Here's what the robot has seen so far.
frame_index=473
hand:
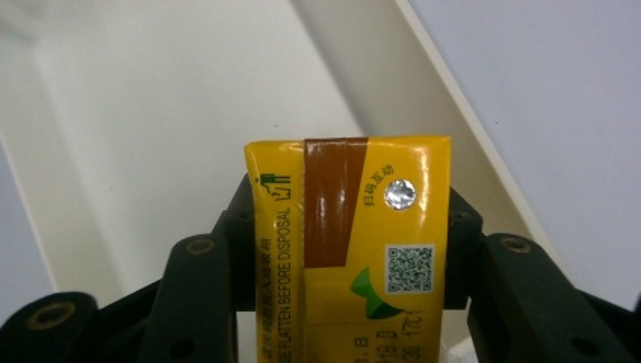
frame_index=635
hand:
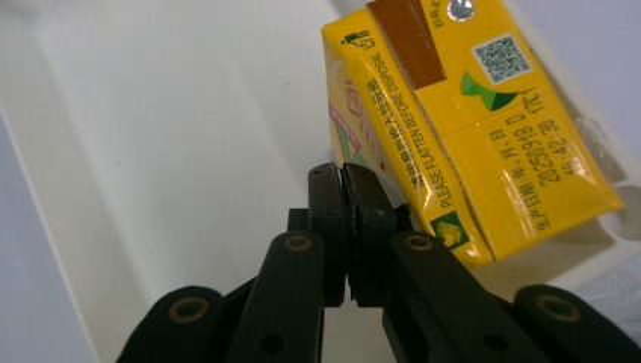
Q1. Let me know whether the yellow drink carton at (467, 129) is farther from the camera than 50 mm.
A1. yes

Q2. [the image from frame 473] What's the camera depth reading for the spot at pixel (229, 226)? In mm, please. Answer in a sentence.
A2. The distance between the lens and the spot at pixel (229, 226) is 79 mm.

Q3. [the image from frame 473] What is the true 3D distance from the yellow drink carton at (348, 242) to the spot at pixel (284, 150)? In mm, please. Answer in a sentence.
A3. The yellow drink carton at (348, 242) and the spot at pixel (284, 150) are 25 mm apart.

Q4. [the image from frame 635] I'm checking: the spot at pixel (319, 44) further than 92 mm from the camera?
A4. yes

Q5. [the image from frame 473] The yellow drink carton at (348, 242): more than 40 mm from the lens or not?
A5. yes

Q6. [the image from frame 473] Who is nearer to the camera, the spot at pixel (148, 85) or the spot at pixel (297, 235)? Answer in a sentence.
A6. In the depth comparison of the spot at pixel (148, 85) and the spot at pixel (297, 235), the closer one is the spot at pixel (297, 235).

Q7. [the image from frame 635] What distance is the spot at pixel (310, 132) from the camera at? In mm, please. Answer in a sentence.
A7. Relative to the camera, the spot at pixel (310, 132) sits at a depth of 180 mm.

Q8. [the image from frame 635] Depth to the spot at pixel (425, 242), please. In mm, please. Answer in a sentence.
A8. In camera coordinates, the spot at pixel (425, 242) has a depth of 73 mm.

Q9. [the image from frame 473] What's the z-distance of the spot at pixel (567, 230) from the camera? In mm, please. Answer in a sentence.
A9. As far as I can tell, the spot at pixel (567, 230) is 198 mm from the camera.

